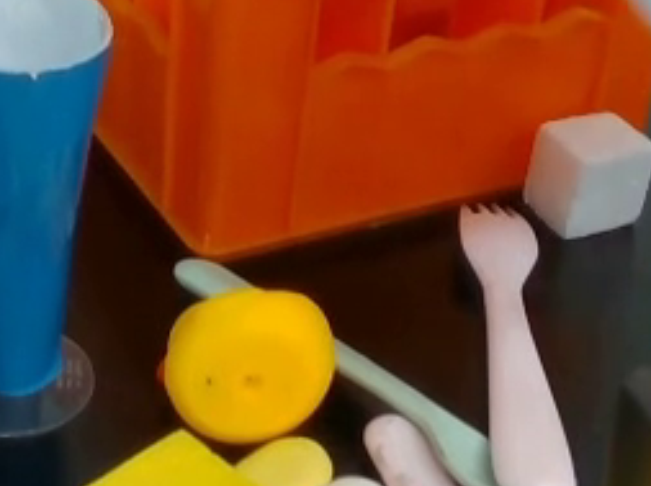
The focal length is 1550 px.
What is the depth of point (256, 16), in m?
0.498
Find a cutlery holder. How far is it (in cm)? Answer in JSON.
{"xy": [335, 65], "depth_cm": 52.2}
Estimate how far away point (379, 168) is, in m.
0.553
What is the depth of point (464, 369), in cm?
49.7
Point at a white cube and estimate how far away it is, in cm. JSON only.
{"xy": [593, 158], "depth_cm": 54.9}
